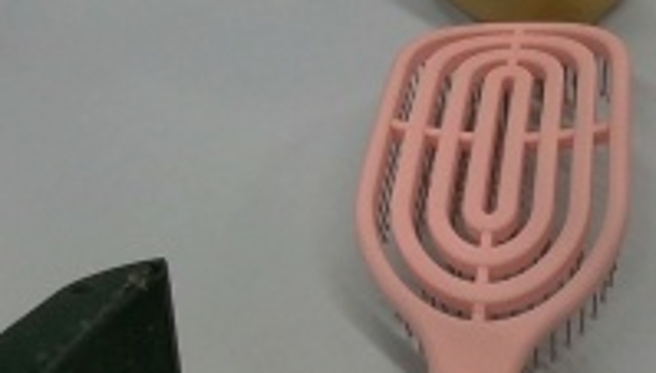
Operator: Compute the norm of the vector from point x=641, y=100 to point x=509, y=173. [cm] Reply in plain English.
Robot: As the crow flies, point x=641, y=100 to point x=509, y=173 is 8.5 cm.
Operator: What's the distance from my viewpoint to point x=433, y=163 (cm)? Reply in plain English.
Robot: The distance from the camera to point x=433, y=163 is 19.9 cm.
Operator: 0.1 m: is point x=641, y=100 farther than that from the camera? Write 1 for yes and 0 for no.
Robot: 1
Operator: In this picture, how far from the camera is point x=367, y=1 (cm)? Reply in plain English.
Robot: Measured from the camera, point x=367, y=1 is 29.7 cm away.
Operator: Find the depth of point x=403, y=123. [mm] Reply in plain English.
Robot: From where the picture was taken, point x=403, y=123 is about 206 mm away.
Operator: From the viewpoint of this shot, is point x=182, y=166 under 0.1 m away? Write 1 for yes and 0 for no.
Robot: 0
